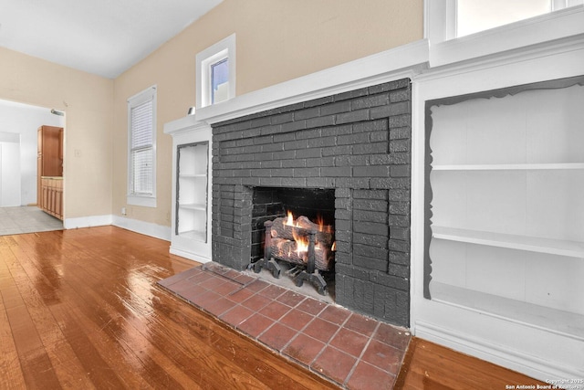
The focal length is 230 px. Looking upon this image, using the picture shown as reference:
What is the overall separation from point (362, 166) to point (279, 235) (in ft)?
3.45

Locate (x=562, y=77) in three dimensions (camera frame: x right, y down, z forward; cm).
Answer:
(130, -57, 112)

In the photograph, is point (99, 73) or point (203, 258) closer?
point (203, 258)

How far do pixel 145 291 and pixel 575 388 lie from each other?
271 cm

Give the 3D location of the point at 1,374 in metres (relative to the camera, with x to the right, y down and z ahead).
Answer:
(-1.40, 0.86, 1.11)

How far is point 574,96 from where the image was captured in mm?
1218

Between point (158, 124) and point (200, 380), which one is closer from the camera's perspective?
point (200, 380)

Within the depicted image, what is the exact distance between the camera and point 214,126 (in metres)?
2.54

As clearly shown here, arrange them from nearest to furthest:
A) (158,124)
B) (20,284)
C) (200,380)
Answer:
(200,380) < (20,284) < (158,124)

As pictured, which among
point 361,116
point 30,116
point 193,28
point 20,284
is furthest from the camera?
point 30,116

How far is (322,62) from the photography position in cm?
200

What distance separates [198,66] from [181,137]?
102 cm

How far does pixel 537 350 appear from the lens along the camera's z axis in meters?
1.14

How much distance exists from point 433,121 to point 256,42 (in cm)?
195

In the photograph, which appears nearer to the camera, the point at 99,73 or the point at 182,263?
the point at 182,263

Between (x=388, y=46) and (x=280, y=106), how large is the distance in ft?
2.94

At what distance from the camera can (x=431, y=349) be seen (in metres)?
1.32

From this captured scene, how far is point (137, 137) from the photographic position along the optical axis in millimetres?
4352

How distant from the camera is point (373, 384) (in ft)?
3.53

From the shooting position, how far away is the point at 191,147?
3.07 meters

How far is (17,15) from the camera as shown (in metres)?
3.01

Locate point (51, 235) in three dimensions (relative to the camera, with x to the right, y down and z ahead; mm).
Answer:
(-4150, 693, 4000)

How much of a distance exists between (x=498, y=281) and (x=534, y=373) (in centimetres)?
46
